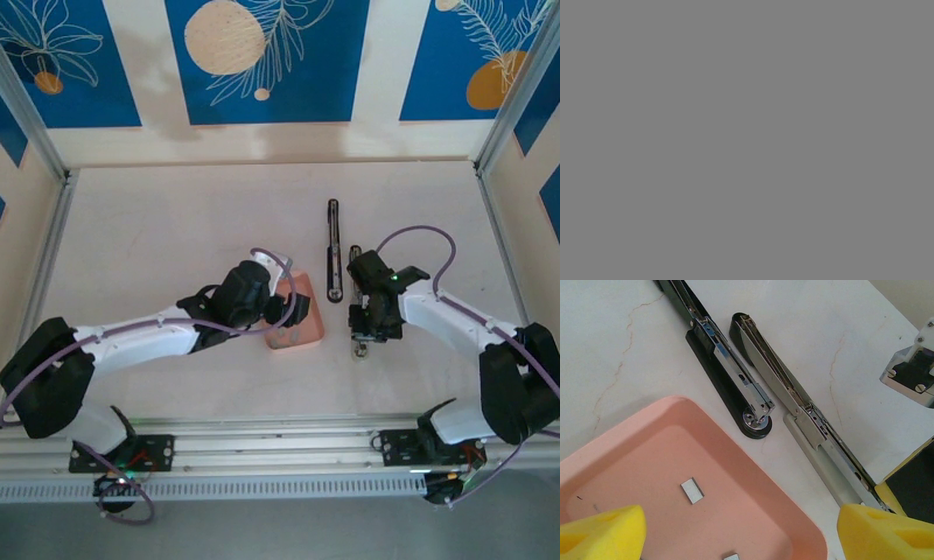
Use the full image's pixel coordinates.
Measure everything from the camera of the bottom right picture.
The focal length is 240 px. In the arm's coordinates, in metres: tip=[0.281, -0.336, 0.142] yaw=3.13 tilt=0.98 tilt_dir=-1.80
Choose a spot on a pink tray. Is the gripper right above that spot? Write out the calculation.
Pink tray: at (743, 458)
Spot straight below the gripper: (697, 539)
Offset right in the image ~ 0.029 m
Offset up in the image ~ 0.058 m
Image right, in the arm's axes = (cos(yaw), sin(yaw)) = (cos(3.13), sin(3.13)) = (-1.000, 0.012)
Image up, in the arm's axes = (-sin(yaw), cos(yaw)) = (-0.012, -1.000)
Move = offset right * image right + offset up * image up = 0.029 * (-1.000, 0.012) + 0.058 * (-0.012, -1.000) = (-0.030, -0.058) m
New position = tip + move = (0.281, -0.336) + (-0.030, -0.058) = (0.251, -0.394) m
Distance to move = sqrt((-0.030)**2 + (-0.058)**2) = 0.065 m
Lined up (within 0.02 m)? 0.065 >= 0.02, so no
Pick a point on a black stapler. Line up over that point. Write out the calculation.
Black stapler: at (726, 384)
Spot straight below the gripper: (697, 539)
Offset right in the image ~ 0.018 m
Offset up in the image ~ 0.151 m
Image right, in the arm's axes = (cos(yaw), sin(yaw)) = (cos(3.13), sin(3.13)) = (-1.000, 0.012)
Image up, in the arm's axes = (-sin(yaw), cos(yaw)) = (-0.012, -1.000)
Move = offset right * image right + offset up * image up = 0.018 * (-1.000, 0.012) + 0.151 * (-0.012, -1.000) = (-0.020, -0.151) m
New position = tip + move = (0.281, -0.336) + (-0.020, -0.151) = (0.261, -0.487) m
Distance to move = sqrt((-0.020)**2 + (-0.151)**2) = 0.152 m
Lined up before the move (within 0.02 m)? 0.152 >= 0.02, so no
